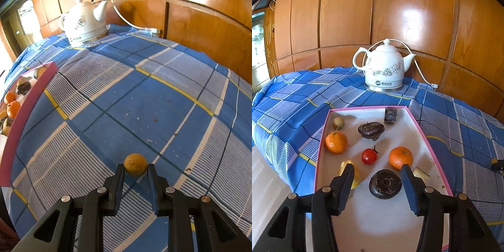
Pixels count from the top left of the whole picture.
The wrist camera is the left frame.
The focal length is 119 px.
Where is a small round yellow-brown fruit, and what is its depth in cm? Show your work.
Position in the image: (135, 164)
Edges: (132, 176), (138, 153)
Span in the image = sqrt((138 - 132)**2 + (176 - 153)**2) = 24 px
True span ~ 2.3 cm
Depth = focal length * true span / span in the image = 119 * 2.3 / 24 = 11.4 cm
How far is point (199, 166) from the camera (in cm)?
13.0
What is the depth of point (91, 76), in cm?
20.0
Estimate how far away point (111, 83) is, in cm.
18.9
